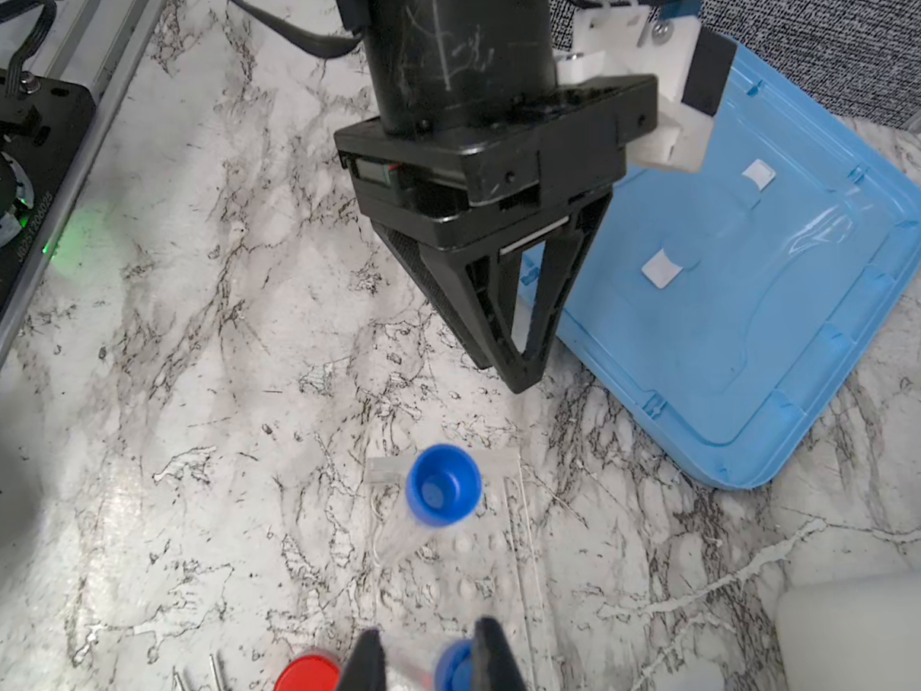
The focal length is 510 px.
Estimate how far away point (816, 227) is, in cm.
38.7
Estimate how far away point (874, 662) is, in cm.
20.9
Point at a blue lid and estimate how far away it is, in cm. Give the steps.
Position in the image: (443, 483)
Endpoints: (408, 503), (476, 466)
Size in the image = sqrt((476 - 408)**2 + (503 - 466)**2) = 77 px
Actual size ~ 1.8 cm
Distance = focal length * actual size / size in the image = 510 * 1.8 / 77 = 11.9 cm
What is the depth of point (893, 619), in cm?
20.0
